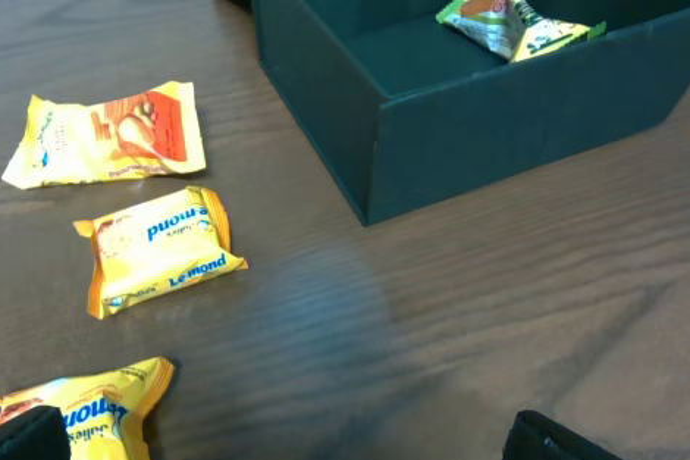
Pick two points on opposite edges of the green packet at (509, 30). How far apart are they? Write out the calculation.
True span ≈ 9.6 cm
Opposite edges: (458, 30), (604, 30)
Span in the image = 604 - 458 = 146 px
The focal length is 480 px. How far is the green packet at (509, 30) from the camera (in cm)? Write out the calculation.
Distance from the camera = focal length * true span / span in the image = 480 * 9.6 / 146 = 31.6 cm
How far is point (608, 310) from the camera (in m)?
0.22
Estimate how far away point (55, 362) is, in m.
0.23
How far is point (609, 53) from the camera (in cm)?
22.0
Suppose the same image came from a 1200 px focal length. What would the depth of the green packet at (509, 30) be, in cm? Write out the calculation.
Distance from the camera = focal length * true span / span in the image = 1200 * 9.6 / 146 = 78.9 cm
